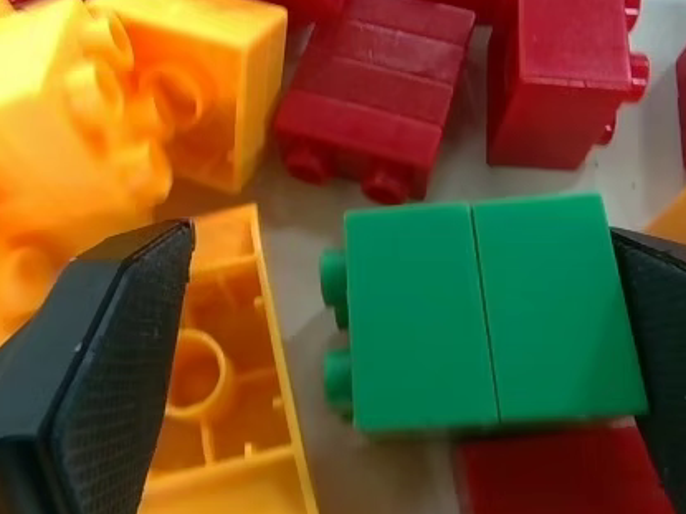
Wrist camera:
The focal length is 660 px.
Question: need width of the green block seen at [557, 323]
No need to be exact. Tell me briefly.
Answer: Around 2 centimetres, I'd say.

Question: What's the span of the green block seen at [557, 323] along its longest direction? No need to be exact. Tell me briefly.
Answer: About 3 centimetres, I think.

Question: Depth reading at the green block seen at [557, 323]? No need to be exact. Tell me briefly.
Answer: 9 centimetres, roughly.

